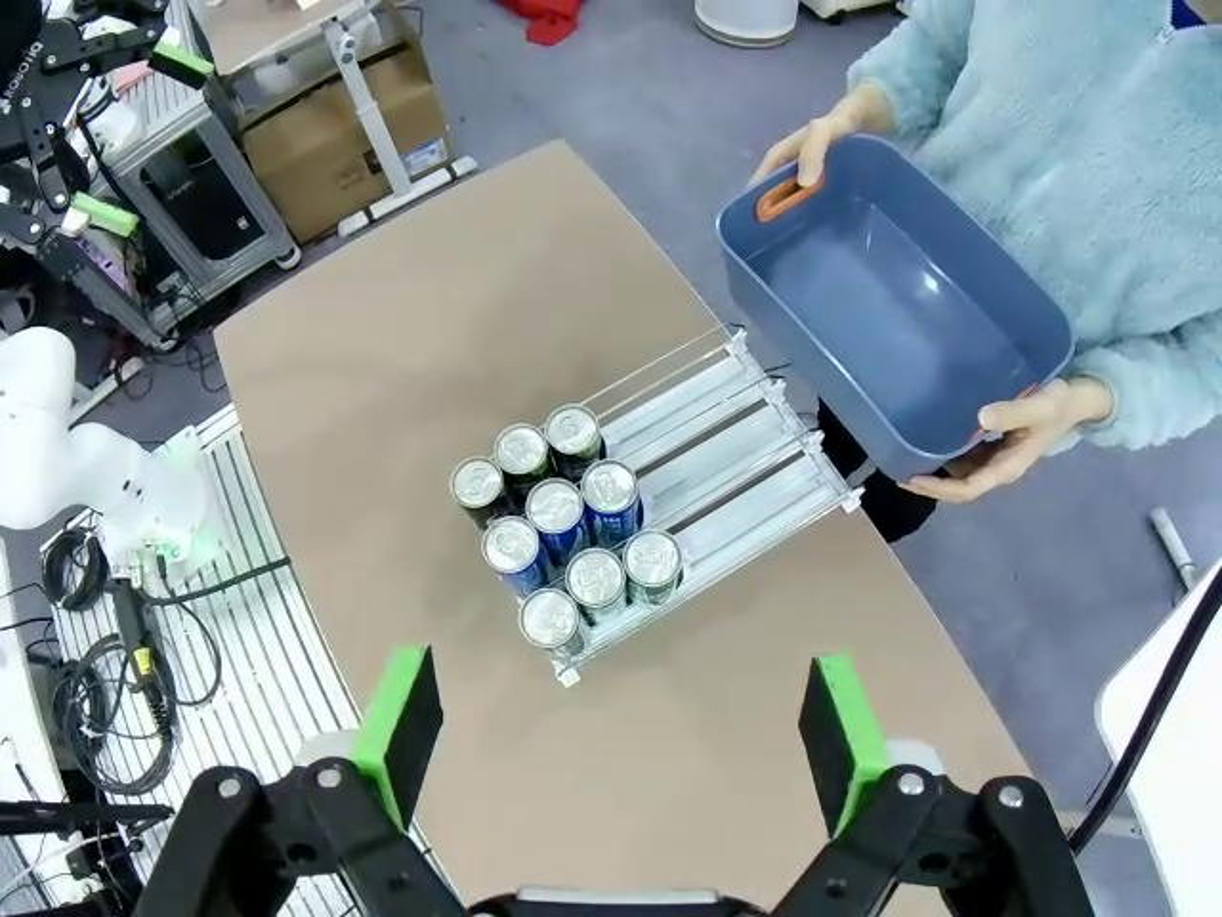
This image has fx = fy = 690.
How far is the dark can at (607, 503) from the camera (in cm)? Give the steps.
Real size ≈ 4.8 cm
Endpoints: (587, 508), (639, 496)
Size in the image = √((639 − 587)² + (508 − 496)²) = 53 px
Depth = focal length × real size / size in the image = 690 × 4.8 / 53 = 62.5 cm
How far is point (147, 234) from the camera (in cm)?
168.0
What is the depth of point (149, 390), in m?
1.842
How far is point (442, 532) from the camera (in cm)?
76.0
